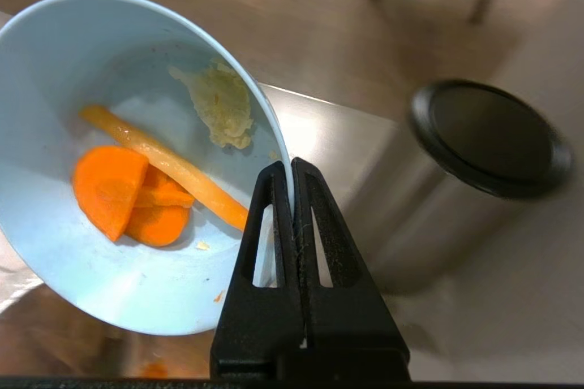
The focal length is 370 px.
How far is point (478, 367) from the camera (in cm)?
53.0
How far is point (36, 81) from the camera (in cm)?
14.1
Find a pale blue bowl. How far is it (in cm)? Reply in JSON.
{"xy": [83, 51], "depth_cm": 14.3}
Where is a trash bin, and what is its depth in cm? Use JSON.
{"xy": [475, 159], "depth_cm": 42.4}
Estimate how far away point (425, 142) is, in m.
0.435
